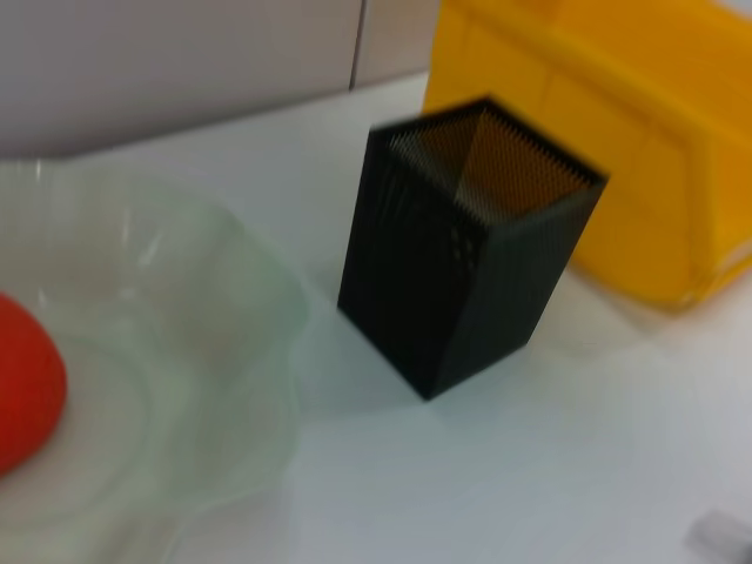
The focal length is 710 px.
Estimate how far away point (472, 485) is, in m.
0.306
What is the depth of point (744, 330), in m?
0.403
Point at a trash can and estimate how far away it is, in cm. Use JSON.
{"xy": [611, 131], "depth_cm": 35.6}
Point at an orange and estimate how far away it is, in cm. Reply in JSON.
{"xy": [24, 381], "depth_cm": 25.0}
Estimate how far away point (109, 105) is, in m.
0.419
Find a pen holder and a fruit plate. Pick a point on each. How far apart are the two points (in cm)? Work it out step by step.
Pen holder: pixel (464, 264), depth ≈ 27.3 cm
Fruit plate: pixel (178, 389), depth ≈ 31.2 cm
Gap in the image plane ≈ 13.1 cm
Depth gap = 31.2 − 27.3 = 3.9 cm
Total distance = √(gap in the image plane² + depth gap²) = √(13.1² + 3.9²) = 13.7 cm
